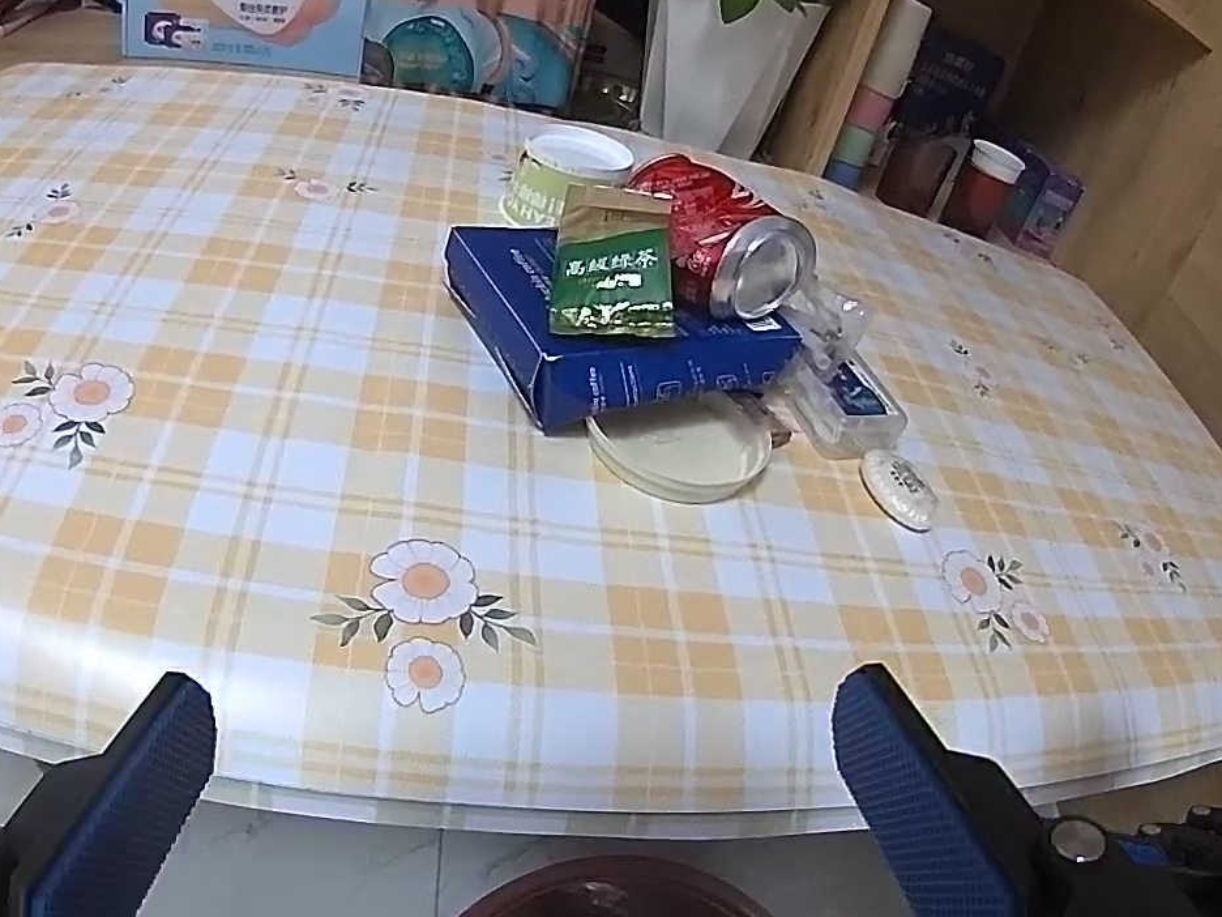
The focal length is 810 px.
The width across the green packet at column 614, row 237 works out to 2.1in.
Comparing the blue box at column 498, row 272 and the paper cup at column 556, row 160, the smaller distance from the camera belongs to the blue box.
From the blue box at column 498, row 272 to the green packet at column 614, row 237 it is 2.3in.
